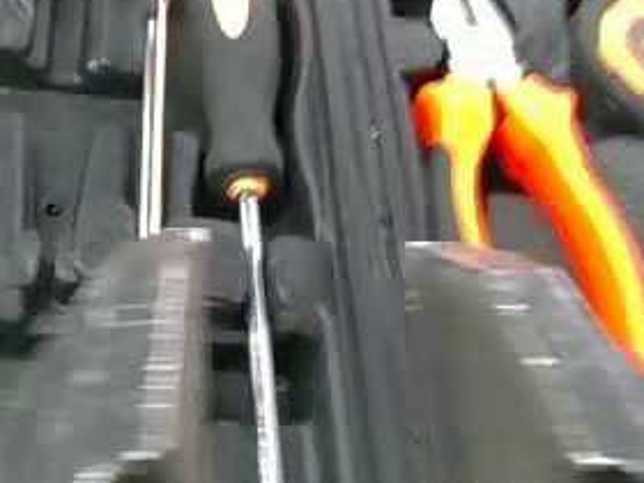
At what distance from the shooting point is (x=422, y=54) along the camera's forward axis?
0.24 meters

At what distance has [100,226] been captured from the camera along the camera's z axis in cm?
19.0

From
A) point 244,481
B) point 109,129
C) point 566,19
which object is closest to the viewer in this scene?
point 244,481

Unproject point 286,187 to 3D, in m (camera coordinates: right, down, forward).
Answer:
(-0.009, -0.013, 0.212)

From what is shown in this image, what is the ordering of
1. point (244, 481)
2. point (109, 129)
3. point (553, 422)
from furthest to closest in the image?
point (109, 129) > point (244, 481) > point (553, 422)

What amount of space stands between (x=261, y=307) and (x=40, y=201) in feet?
0.18

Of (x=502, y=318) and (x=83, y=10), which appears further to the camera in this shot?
(x=83, y=10)

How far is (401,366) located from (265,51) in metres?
0.09

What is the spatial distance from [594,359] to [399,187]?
135mm

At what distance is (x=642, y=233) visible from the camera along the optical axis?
0.22m

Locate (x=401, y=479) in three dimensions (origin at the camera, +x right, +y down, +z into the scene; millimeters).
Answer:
(14, 44, 169)

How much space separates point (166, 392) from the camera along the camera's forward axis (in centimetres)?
7.0

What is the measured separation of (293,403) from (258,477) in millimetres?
18

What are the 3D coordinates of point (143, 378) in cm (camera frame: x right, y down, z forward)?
(-1.4, 1.1, 7.2)

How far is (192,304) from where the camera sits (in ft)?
0.27

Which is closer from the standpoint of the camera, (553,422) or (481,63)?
(553,422)

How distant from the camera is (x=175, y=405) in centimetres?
7.0

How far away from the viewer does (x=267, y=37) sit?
0.23 meters

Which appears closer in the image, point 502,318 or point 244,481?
point 502,318

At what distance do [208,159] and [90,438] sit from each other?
145 millimetres

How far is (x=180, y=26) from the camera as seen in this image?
0.775 ft

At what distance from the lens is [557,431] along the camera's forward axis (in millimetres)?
73

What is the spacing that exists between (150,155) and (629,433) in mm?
151
